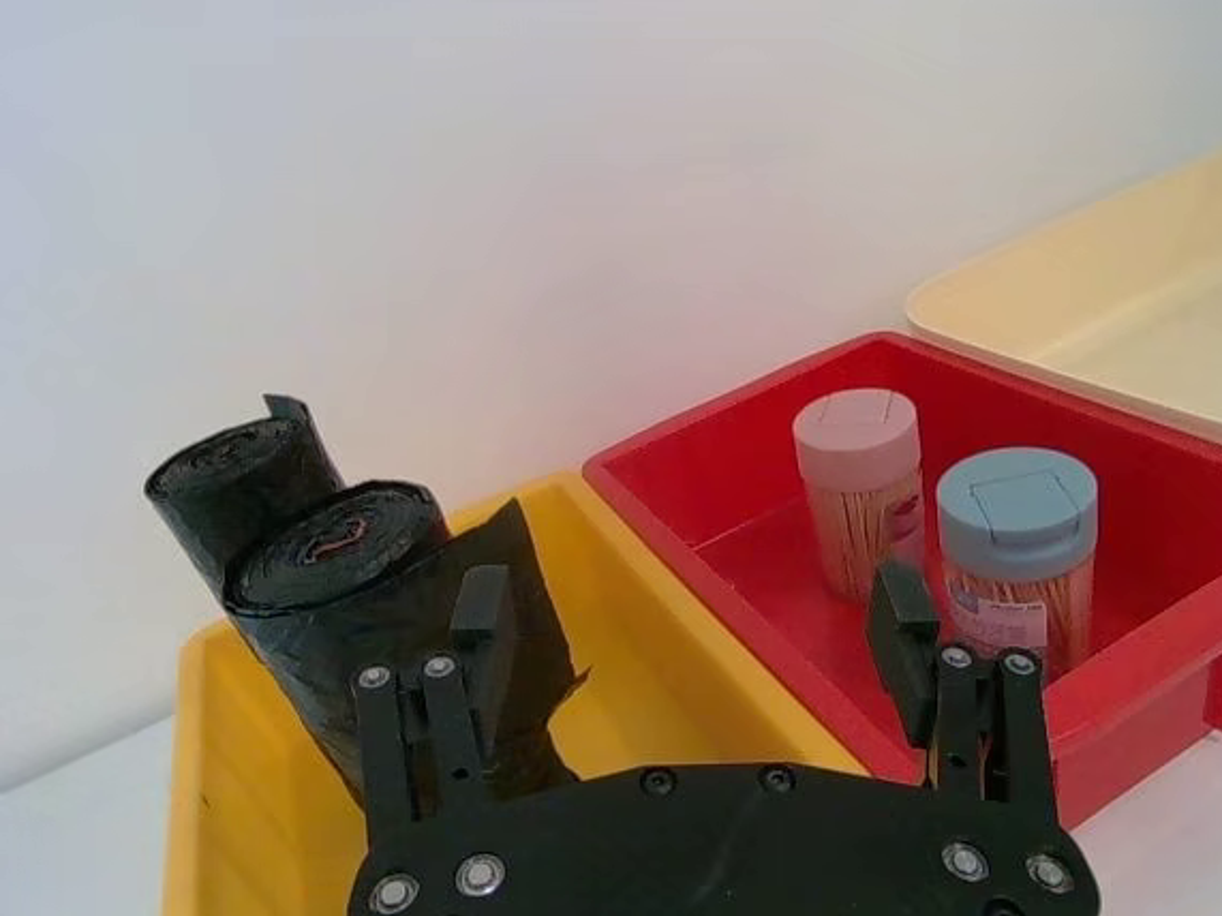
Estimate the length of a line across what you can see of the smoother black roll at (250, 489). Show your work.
Real size ≈ 4.8 cm
Opposite edges: (177, 540), (320, 442)
Apparent size = √((320 - 177)² + (540 - 442)²) = 173 px
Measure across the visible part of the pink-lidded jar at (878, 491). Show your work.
Real size ≈ 4.6 cm
Opposite edges: (808, 502), (920, 485)
Apparent size = √((920 - 808)² + (502 - 485)²) = 113 px
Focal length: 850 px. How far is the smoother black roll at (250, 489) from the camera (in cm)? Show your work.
Depth = focal length × real size / apparent size = 850 × 4.8 / 173 = 23.6 cm
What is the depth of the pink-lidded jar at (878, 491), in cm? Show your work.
Depth = focal length × real size / apparent size = 850 × 4.6 / 113 = 34.6 cm
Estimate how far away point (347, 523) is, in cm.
19.0
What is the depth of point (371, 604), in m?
0.169
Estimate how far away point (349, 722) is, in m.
0.182
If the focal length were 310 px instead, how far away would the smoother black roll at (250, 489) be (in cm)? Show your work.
Depth = focal length × real size / apparent size = 310 × 4.8 / 173 = 8.6 cm
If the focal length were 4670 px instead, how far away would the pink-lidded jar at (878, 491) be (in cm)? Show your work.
Depth = focal length × real size / apparent size = 4670 × 4.6 / 113 = 190.1 cm
